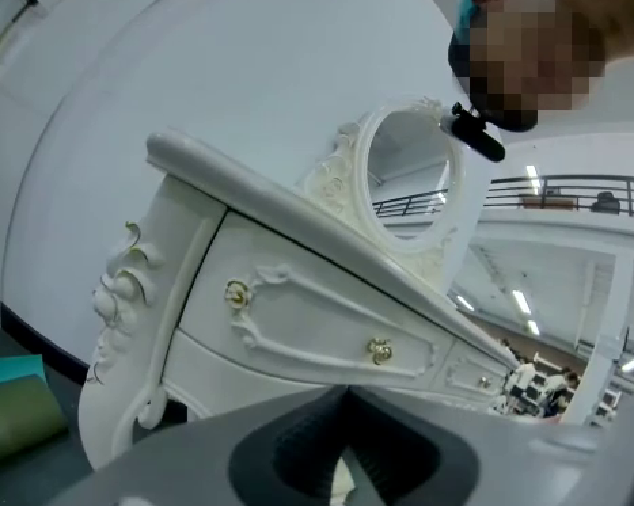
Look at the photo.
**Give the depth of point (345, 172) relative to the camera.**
59.7 cm from the camera.

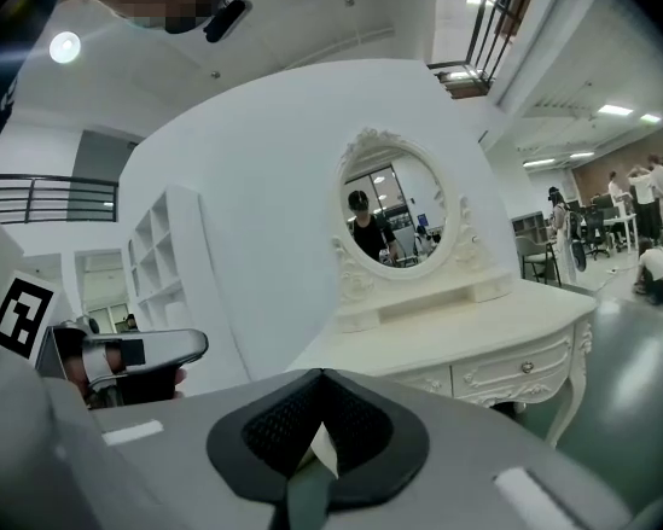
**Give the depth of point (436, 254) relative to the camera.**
70.7 cm from the camera.

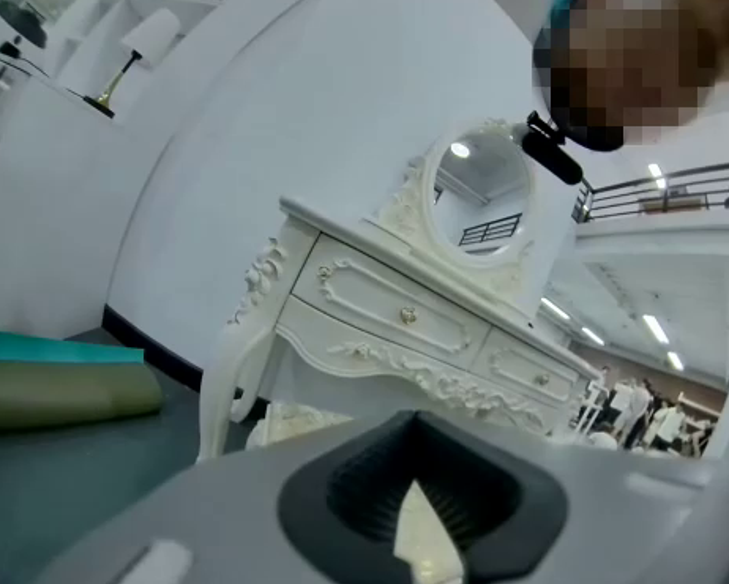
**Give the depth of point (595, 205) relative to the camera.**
244.1 cm from the camera.

